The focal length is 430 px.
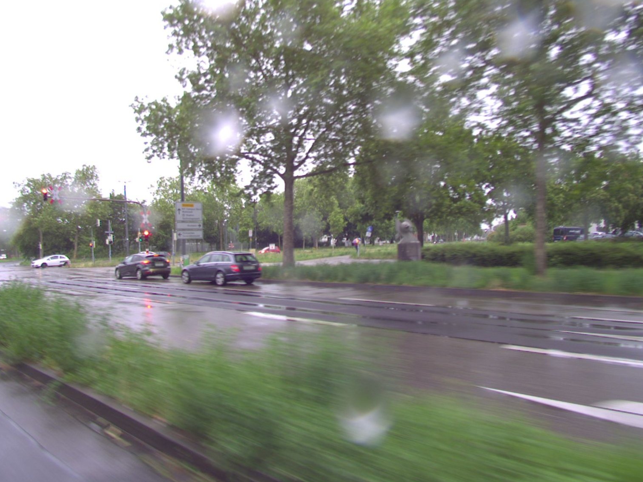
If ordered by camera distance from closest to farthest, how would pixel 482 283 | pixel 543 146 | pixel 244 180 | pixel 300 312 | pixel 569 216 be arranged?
pixel 300 312
pixel 482 283
pixel 543 146
pixel 244 180
pixel 569 216

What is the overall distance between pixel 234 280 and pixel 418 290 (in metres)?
7.40

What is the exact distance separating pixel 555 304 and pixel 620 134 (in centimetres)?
595

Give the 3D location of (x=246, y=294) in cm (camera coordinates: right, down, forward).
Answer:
(-295, 203, 1644)

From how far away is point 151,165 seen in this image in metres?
22.9

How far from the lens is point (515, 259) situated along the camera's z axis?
22890 millimetres

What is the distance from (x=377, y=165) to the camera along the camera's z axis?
72.1ft

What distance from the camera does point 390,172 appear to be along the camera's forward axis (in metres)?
23.6

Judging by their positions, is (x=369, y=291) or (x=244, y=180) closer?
(x=369, y=291)

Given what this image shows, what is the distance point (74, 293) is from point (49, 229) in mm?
51027

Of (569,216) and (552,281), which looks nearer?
(552,281)

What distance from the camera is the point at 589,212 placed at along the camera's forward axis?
41.1 meters

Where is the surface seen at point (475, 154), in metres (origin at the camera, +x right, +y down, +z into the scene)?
(6.63, -3.64, 18.92)

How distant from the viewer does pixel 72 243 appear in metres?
74.4

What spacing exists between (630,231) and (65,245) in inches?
3310

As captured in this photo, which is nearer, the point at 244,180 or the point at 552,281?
the point at 552,281

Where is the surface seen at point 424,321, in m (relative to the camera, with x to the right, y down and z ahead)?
(2.22, 1.69, 9.36)

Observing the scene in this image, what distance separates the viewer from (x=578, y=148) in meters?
17.4

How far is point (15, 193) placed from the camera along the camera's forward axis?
217 feet

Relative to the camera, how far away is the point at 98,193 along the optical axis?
6657cm

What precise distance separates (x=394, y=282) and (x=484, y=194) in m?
25.1

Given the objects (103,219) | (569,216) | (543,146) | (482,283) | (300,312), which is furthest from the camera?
(103,219)

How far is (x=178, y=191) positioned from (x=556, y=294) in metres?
63.8
